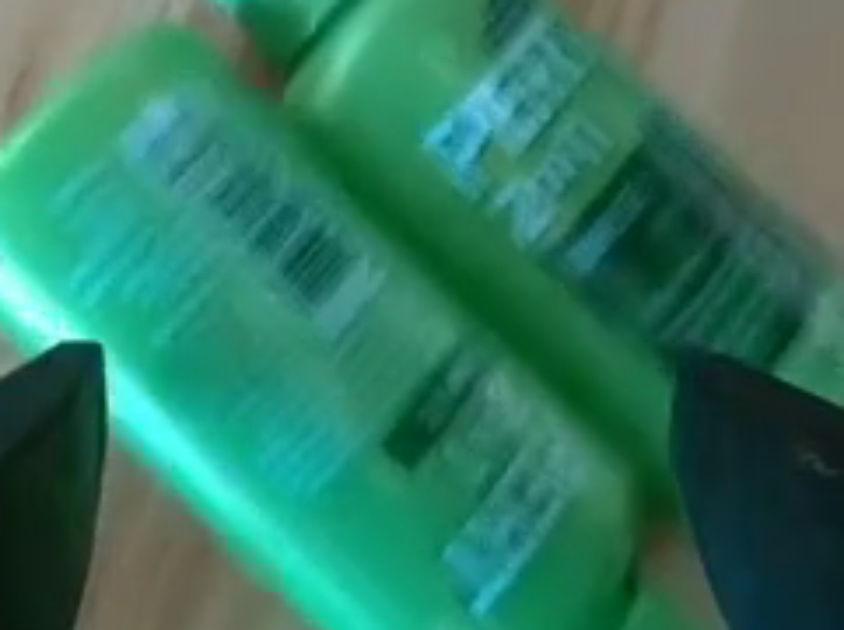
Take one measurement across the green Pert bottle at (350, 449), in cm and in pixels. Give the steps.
Actual span ≈ 3.6 cm
Endpoints: (242, 561), (474, 322)
Span in the image = √((474 - 242)² + (561 - 322)²) = 333 px
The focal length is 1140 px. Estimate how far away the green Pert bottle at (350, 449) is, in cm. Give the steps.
Depth = focal length × actual span / span in the image = 1140 × 3.6 / 333 = 12.3 cm
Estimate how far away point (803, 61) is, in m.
0.18
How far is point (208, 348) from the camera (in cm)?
11.8
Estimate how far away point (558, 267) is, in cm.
13.1
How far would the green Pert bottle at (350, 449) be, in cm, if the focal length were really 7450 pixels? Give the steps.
Depth = focal length × actual span / span in the image = 7450 × 3.6 / 333 = 80.5 cm
